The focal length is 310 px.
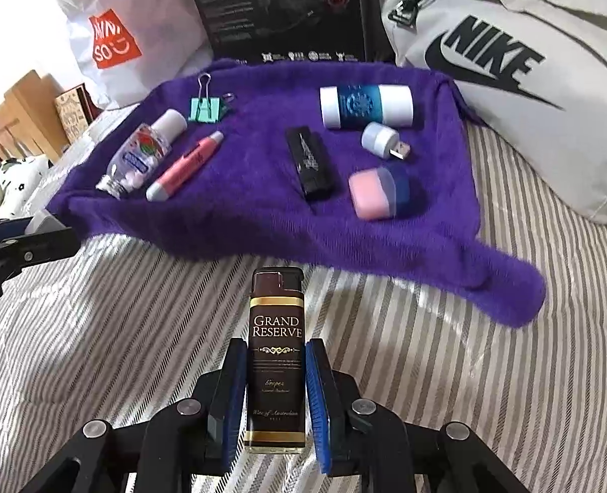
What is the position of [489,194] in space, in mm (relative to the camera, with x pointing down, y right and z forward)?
(-41, 140, 201)

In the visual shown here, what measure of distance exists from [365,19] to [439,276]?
0.307 metres

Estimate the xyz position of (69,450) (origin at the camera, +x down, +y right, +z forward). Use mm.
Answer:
(48, -55, 46)

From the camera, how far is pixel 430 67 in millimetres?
248

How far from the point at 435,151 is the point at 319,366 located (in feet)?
0.606

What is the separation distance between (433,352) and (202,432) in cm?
12.3

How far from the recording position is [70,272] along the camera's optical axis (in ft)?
0.719

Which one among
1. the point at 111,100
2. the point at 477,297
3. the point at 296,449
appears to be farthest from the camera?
the point at 111,100

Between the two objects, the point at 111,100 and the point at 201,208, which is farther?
the point at 111,100

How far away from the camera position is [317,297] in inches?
6.85

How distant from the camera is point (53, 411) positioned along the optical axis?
14.5cm

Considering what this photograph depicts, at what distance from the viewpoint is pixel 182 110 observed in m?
0.320

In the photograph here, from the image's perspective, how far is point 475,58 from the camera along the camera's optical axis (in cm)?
19.5

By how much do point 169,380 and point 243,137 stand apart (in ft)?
0.693

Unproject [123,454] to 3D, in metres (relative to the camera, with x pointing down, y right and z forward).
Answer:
(0.052, -0.044, 0.055)

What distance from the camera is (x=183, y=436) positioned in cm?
6.1

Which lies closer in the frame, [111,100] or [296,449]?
[296,449]

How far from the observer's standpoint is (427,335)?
5.94 inches

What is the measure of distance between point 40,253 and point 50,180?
1.049 feet

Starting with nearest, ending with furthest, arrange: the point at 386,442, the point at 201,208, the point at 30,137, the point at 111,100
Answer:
1. the point at 386,442
2. the point at 201,208
3. the point at 111,100
4. the point at 30,137

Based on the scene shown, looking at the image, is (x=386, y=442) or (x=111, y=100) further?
(x=111, y=100)

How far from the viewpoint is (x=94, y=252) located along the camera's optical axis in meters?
0.226

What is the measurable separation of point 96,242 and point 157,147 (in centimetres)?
10.6
